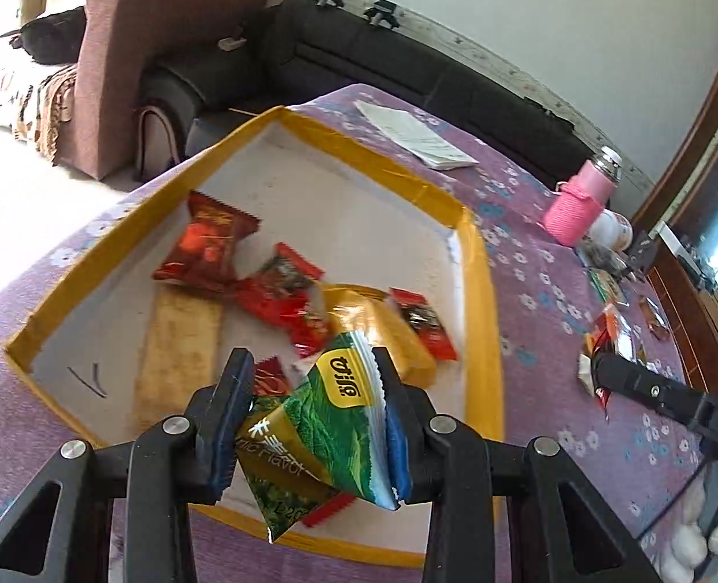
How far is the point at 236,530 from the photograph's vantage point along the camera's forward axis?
0.406 ft

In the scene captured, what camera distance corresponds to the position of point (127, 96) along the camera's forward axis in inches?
36.35

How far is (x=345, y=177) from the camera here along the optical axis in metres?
0.329

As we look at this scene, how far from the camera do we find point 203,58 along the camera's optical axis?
101.8 cm

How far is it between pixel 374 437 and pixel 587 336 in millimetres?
365

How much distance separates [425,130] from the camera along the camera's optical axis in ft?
1.934

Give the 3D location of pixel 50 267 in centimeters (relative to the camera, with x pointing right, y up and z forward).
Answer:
(-17.5, 1.0, 14.7)

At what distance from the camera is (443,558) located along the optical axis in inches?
1.79

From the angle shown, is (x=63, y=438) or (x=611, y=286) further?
(x=611, y=286)

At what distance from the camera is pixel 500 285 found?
352 millimetres

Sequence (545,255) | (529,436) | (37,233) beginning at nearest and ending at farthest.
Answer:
(529,436) → (545,255) → (37,233)

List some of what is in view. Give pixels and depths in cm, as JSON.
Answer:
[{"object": "purple floral tablecloth", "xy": [546, 278], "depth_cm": 40.8}, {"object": "yellow-rimmed tray", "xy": [481, 291], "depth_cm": 26.6}, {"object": "green snack packet", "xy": [326, 435], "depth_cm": 8.7}, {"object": "dark red packet", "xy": [204, 248], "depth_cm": 17.0}, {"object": "yellow packet", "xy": [372, 325], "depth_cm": 18.6}, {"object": "long tan bar", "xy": [178, 348], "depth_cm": 15.1}]

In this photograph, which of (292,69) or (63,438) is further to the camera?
(292,69)

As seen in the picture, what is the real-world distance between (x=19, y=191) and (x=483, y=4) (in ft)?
7.053

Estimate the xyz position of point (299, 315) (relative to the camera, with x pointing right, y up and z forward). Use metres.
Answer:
(-0.031, -0.013, 0.187)

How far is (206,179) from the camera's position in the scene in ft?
0.714

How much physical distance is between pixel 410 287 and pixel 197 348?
0.170 meters

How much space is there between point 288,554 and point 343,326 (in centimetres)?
12.1
